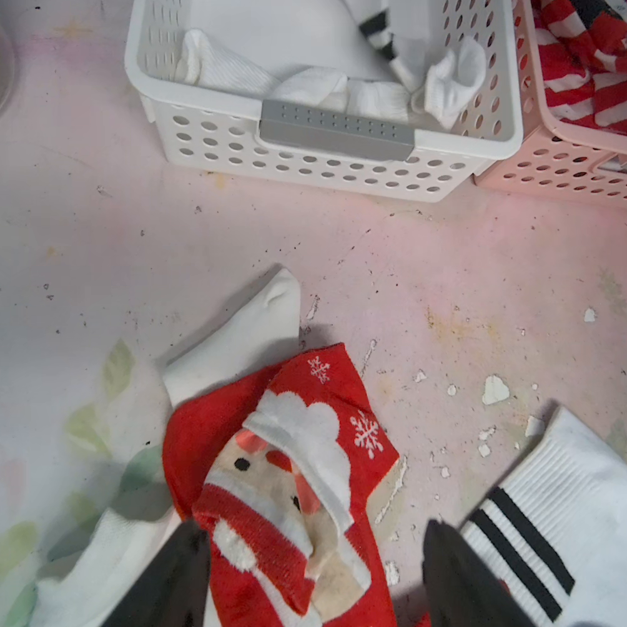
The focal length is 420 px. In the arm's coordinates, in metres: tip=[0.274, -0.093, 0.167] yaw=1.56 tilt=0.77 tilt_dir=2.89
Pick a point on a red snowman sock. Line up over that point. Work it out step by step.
Red snowman sock: pixel (291, 471)
Where the gripper would land: (262, 466)
Error right in the image ≈ 0.014 m
Error up in the image ≈ -0.002 m
Image right, in the arm's axes = (cos(yaw), sin(yaw)) = (cos(1.56), sin(1.56)) = (0.011, 1.000)
Image up, in the arm's axes = (-sin(yaw), cos(yaw)) = (-1.000, 0.011)
Move = error right * image right + error up * image up = 0.014 * (0.011, 1.000) + (-0.002) * (-1.000, 0.011) = (0.002, 0.014) m
New position = tip + move = (0.274, -0.093) + (0.002, 0.014) = (0.276, -0.079) m
Distance to move = sqrt(0.002^2 + 0.014^2) = 0.014 m
Lined up before moving (within 0.02 m)? 0.014 < 0.02, so yes
